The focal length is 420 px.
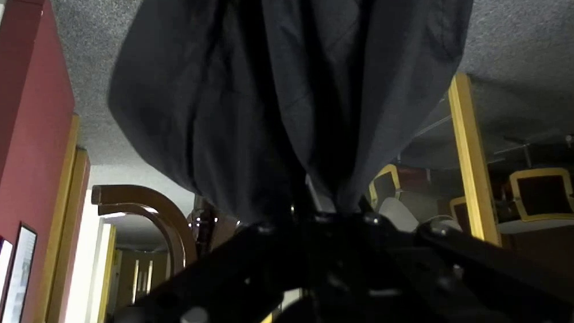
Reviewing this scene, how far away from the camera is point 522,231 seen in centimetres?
441.9

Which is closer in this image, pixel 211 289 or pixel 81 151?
pixel 211 289

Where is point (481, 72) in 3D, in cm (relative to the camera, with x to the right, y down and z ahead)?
(140.6, -65.0, 311.8)

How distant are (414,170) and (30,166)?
11.021 ft

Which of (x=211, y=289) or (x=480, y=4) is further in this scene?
(x=480, y=4)

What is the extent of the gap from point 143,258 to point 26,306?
4.945m

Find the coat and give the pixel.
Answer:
[290, 61]

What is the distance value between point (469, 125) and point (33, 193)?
9.549ft

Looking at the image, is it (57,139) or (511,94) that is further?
(511,94)

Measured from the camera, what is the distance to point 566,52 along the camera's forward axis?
9.498 ft

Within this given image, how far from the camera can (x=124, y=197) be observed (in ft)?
1.151

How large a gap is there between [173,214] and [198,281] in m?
0.314

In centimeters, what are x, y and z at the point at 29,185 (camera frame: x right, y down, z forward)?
(-146.0, 13.6, 225.4)

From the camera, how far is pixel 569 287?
4.17 inches

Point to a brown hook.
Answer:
[157, 199]

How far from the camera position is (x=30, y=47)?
197.5cm

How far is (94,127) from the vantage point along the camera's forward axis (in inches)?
146.15

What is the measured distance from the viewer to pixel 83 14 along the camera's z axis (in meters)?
2.272

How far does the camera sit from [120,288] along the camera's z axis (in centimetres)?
713.5
